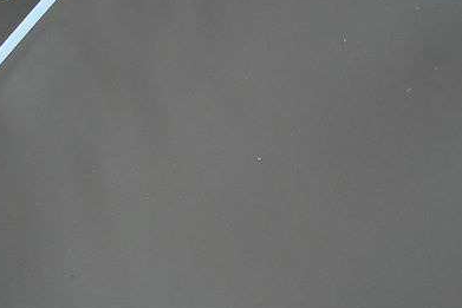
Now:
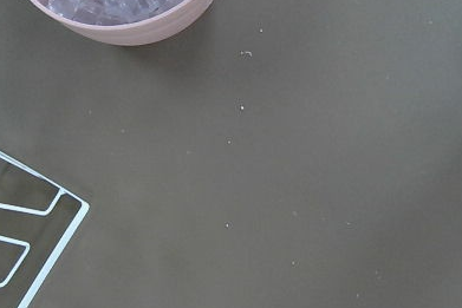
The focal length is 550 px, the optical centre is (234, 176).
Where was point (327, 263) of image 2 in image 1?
[383, 48]
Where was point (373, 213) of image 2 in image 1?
[449, 2]
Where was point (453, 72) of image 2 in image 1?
out of view
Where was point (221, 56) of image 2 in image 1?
out of view
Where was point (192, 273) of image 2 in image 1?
[226, 28]
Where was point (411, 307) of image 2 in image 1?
out of view
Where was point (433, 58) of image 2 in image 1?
out of view
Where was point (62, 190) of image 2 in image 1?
out of view
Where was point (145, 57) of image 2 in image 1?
out of view
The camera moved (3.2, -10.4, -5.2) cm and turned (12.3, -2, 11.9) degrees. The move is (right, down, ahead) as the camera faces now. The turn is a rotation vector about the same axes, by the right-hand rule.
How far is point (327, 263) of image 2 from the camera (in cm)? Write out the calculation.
Match in image 1: (383, 48)
Lens distortion: small
Corrected for the turn = (383, 48) rotated by (-12.3, 2, -11.9) degrees = (382, 138)
Parallax in y = 138 − 263 = -125 px
Pixels from centre = 138 − 176 = -38 px
Depth = (focal length × move down − pixels from centre × move ahead) ÷ parallax = (550 × (-10.4) − (-38) × (-5.2)) ÷ (-125) = (-5720 − 197.6) ÷ (-125) = -5917.6 ÷ (-125) = 47.3 cm
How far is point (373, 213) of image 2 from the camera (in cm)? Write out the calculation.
Match in image 1: (449, 2)
Lens distortion: small
Corrected for the turn = (449, 2) rotated by (-12.3, 2, -11.9) degrees = (433, 83)
Parallax in y = 83 − 213 = -130 px
Pixels from centre = 83 − 176 = -93 px
Depth = (focal length × move down − pixels from centre × move ahead) ÷ parallax = (550 × (-10.4) − (-93) × (-5.2)) ÷ (-130) = (-5720 − 483.6) ÷ (-130) = -6203.6 ÷ (-130) = 47.7 cm
